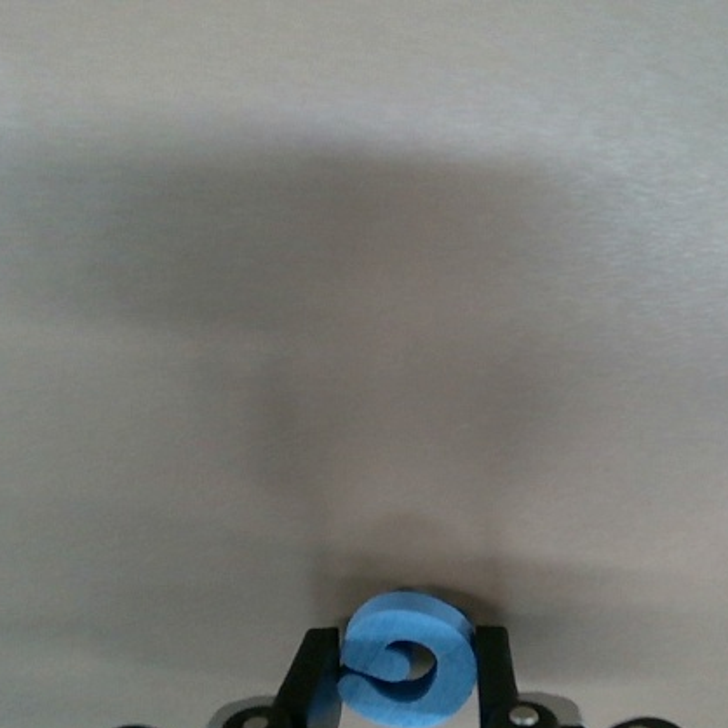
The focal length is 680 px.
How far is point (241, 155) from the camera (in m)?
0.13
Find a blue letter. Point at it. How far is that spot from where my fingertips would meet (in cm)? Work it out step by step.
Where the fingertips would meet: pixel (404, 666), depth ≈ 16.4 cm
Blue letter: pixel (408, 659), depth ≈ 15.1 cm
Ahead = object depth - fingertip depth = 15.1 - 16.4 = -1.3 cm
Right of the fingertips ≈ 0.2 cm
Down from the fingertips ≈ -0.6 cm
Distance = sqrt(ahead^2 + right^2 + down^2) = sqrt((-1.3)^2 + 0.2^2 + (-0.6)^2) = 1.4 cm
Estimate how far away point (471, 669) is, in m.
0.15
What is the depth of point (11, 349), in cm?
14.2
